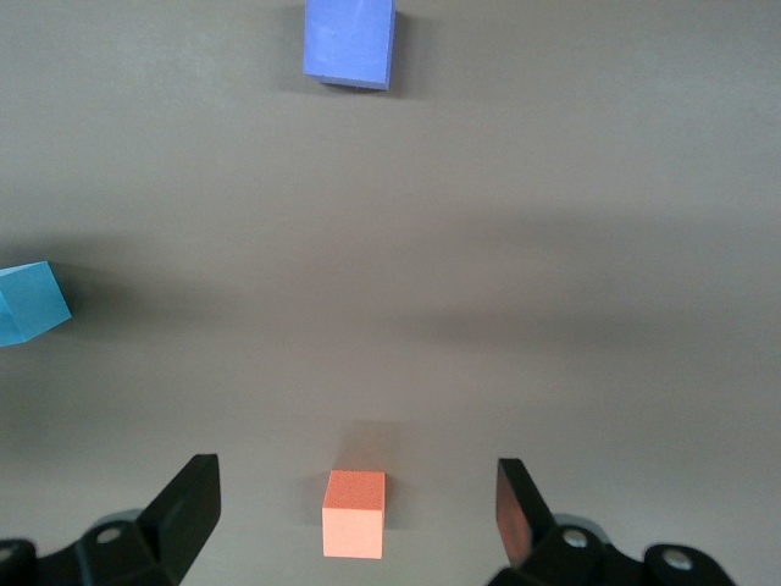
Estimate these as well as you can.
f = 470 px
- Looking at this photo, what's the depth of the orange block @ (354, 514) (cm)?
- It's about 47cm away.
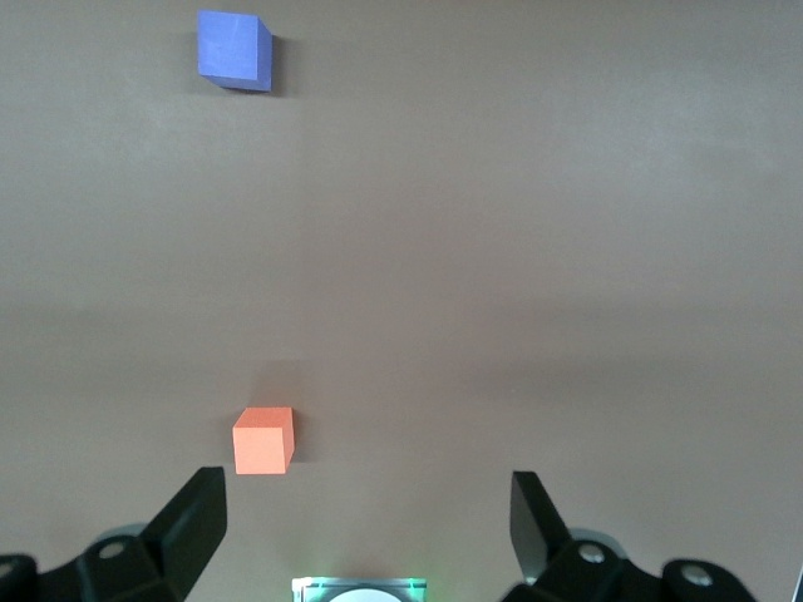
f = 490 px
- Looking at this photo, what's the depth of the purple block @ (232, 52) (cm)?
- It's about 49cm away.
